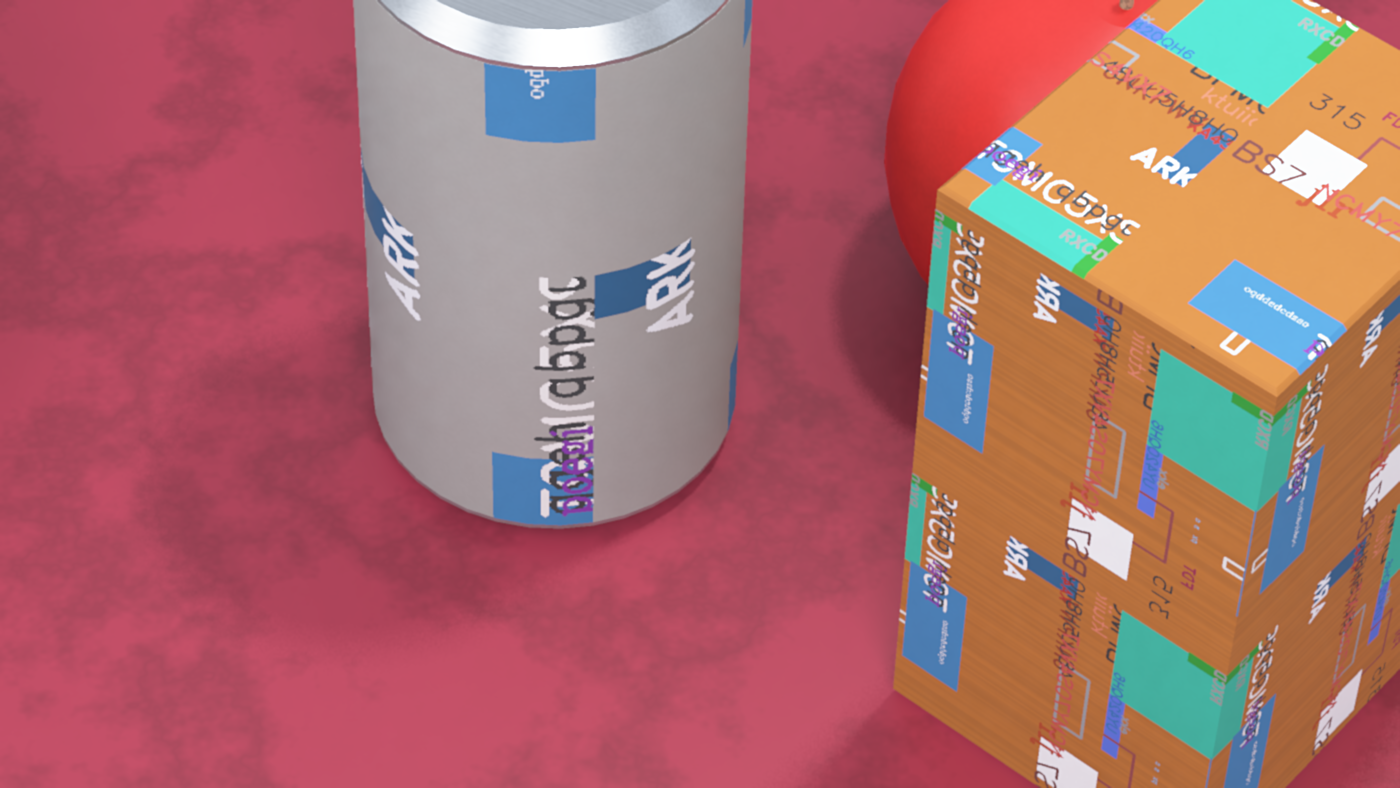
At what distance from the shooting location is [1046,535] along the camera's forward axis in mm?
708

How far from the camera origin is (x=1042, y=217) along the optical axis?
26.37 inches

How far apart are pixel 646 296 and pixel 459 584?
0.229ft

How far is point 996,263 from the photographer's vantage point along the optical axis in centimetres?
67.5

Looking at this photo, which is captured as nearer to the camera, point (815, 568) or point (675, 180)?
point (675, 180)

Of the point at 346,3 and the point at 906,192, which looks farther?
the point at 346,3

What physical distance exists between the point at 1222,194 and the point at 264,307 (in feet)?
0.723

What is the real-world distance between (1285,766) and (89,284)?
242mm

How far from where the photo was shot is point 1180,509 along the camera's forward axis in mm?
680

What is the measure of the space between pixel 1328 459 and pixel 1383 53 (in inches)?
2.60

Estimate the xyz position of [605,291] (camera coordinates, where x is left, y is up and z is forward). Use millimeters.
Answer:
(16, 17, 741)

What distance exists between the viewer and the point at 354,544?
0.787m

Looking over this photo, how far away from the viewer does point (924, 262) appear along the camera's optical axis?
795mm

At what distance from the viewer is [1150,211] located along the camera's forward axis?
0.671 metres

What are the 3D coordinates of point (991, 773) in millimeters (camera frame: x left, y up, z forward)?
(-50, -65, 756)

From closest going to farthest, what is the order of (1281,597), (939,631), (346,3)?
1. (1281,597)
2. (939,631)
3. (346,3)

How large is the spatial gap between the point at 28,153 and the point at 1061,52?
208 millimetres

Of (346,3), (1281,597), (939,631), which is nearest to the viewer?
(1281,597)

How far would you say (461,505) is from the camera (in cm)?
78.7

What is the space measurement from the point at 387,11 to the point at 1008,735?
0.533 feet

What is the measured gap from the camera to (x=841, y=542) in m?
0.790

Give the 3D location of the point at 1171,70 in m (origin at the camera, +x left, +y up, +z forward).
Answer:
(-0.074, 0.051, 0.692)
